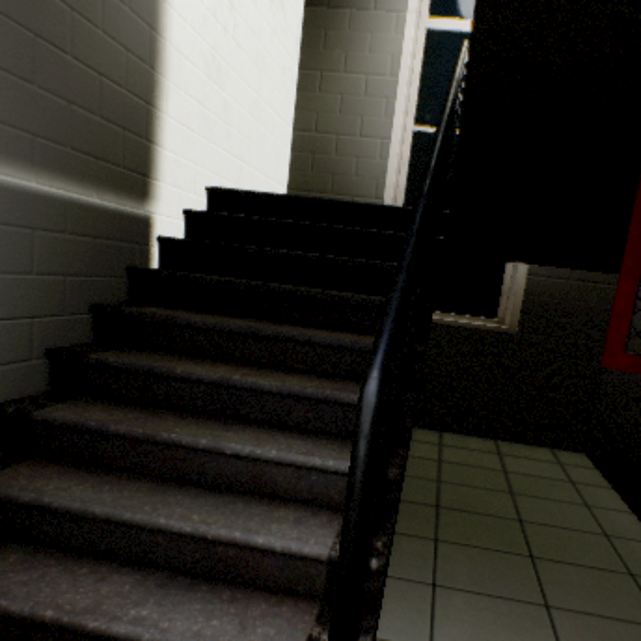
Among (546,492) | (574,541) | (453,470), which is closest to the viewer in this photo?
(574,541)

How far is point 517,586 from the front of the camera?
2.59m

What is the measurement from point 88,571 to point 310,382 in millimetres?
1047

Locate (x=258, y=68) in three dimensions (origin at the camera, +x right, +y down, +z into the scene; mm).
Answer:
(-422, -1752, 4603)

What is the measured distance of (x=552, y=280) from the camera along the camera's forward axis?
520 cm

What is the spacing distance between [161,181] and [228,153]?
976 mm

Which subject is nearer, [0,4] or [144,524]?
[144,524]

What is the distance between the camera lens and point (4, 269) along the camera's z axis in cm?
225

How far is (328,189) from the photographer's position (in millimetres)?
5584

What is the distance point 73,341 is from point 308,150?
3.47 m

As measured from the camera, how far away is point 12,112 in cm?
225

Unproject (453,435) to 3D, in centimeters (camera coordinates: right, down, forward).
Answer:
(125, 109, 536)

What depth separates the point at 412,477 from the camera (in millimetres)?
4006

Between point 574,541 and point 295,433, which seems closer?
point 295,433

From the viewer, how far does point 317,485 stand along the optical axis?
1995mm

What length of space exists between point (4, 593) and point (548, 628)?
1.99m

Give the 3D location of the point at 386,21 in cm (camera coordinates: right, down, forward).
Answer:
(59, -246, 542)

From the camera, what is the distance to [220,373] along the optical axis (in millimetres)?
2379

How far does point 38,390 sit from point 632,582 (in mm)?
2886

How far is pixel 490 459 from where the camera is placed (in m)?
4.68

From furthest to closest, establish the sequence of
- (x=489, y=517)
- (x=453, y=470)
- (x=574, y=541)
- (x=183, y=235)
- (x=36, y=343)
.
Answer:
(x=453, y=470) > (x=183, y=235) > (x=489, y=517) > (x=574, y=541) > (x=36, y=343)

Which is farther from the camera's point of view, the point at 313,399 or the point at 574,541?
the point at 574,541

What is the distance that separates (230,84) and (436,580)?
10.8ft
